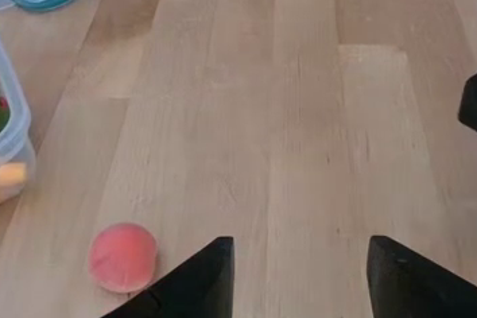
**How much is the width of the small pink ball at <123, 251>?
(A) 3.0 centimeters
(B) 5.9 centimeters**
A

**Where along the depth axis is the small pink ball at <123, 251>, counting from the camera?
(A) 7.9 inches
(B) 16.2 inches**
A

